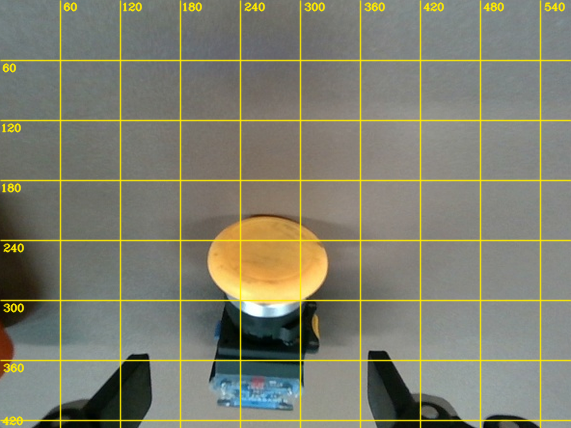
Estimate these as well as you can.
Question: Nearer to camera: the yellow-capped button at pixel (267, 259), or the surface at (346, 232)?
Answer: yellow-capped button at pixel (267, 259)

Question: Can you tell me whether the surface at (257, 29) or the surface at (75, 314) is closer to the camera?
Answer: surface at (257, 29)

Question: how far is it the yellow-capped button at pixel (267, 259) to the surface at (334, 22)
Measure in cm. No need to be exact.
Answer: 7

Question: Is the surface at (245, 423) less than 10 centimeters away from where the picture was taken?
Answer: No

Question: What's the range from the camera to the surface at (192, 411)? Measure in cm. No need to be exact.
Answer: 21

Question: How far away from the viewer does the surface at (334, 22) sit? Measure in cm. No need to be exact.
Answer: 10

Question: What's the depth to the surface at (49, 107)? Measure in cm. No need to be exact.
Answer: 11

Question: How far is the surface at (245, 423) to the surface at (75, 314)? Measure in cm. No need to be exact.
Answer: 11

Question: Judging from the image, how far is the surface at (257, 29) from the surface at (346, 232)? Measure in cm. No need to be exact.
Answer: 8

